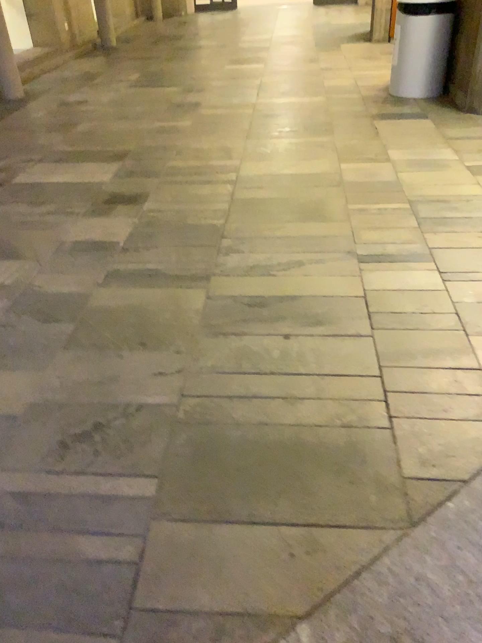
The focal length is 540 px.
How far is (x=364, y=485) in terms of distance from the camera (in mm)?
1310

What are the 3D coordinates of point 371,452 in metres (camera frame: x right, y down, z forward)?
(0.34, 0.36, 1.39)

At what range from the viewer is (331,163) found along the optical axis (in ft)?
10.7

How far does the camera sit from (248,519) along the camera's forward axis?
4.08 ft

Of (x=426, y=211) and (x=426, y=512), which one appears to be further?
(x=426, y=211)

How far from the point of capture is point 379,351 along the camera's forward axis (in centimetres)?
173

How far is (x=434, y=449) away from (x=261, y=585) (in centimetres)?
57

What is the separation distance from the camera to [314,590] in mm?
1104

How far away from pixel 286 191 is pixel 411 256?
0.91 metres

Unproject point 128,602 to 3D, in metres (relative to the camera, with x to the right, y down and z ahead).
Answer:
(-0.23, 0.59, 1.10)

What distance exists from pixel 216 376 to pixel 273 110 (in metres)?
3.34

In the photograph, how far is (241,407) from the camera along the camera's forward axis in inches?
61.1

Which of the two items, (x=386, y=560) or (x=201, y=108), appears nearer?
(x=386, y=560)

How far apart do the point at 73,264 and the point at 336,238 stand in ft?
3.82

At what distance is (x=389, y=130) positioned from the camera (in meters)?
3.77

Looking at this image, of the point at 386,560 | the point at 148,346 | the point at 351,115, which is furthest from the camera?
the point at 351,115

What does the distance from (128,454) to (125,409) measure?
0.57 feet

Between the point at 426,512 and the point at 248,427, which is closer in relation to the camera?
the point at 426,512

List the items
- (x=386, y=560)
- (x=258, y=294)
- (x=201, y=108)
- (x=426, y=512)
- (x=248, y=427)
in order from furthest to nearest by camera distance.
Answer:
(x=201, y=108), (x=258, y=294), (x=248, y=427), (x=426, y=512), (x=386, y=560)

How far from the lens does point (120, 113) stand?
15.2 feet

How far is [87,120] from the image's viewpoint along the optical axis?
4477 millimetres

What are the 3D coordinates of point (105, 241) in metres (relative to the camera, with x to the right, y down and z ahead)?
(-0.62, -0.34, 2.49)

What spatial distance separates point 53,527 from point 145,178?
2.32m
